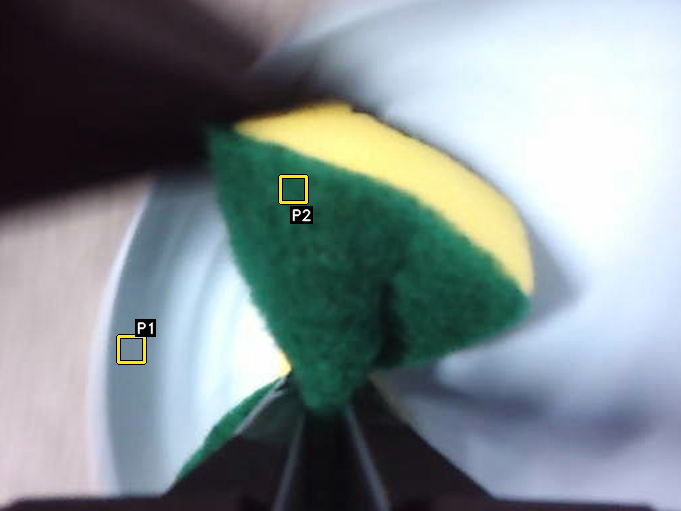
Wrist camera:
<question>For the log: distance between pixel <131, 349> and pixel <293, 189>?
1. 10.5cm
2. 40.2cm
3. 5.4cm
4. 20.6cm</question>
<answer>1</answer>
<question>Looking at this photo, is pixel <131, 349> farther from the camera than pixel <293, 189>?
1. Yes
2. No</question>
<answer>1</answer>
